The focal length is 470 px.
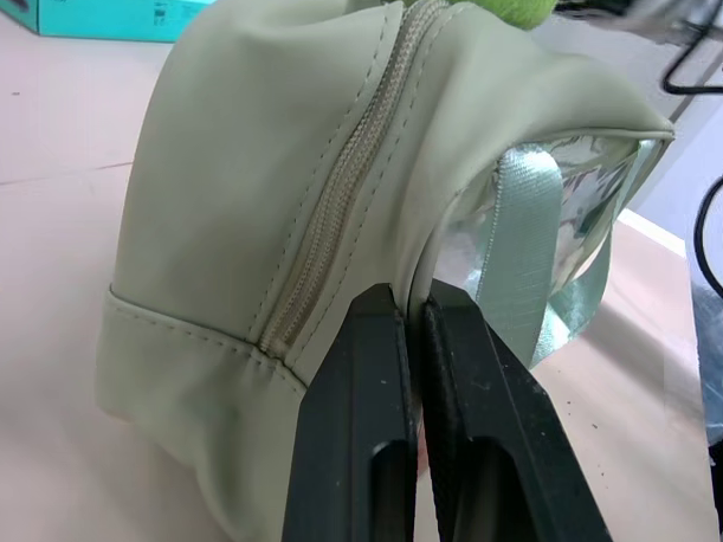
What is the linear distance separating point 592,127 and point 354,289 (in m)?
0.068

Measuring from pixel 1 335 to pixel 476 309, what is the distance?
175 millimetres

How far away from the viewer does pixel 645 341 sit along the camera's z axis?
37.7cm

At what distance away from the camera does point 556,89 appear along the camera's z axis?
0.334ft

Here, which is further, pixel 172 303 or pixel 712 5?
pixel 712 5

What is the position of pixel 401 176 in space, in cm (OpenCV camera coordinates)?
(0.9, -2.0, 10.2)

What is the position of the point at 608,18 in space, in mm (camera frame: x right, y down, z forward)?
(141, -144, 264)

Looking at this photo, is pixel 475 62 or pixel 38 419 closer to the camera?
pixel 475 62

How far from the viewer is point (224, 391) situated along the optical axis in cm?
12.8

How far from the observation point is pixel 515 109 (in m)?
0.096

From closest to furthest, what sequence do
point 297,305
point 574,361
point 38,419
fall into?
point 297,305, point 38,419, point 574,361

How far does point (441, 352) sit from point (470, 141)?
0.148 ft

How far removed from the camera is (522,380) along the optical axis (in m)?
0.066

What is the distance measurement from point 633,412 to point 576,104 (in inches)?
10.12

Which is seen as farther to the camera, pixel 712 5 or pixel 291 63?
pixel 712 5

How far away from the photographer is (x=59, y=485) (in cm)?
13.8

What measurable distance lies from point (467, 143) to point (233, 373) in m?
0.083

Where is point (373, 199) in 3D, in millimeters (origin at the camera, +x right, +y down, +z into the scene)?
(3, -16, 105)

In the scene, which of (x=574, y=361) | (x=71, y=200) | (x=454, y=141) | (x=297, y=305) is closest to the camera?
(x=454, y=141)

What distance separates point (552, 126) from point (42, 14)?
457mm

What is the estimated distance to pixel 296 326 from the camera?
4.64 inches

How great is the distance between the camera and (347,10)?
117 mm

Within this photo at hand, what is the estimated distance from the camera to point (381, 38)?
4.11 inches
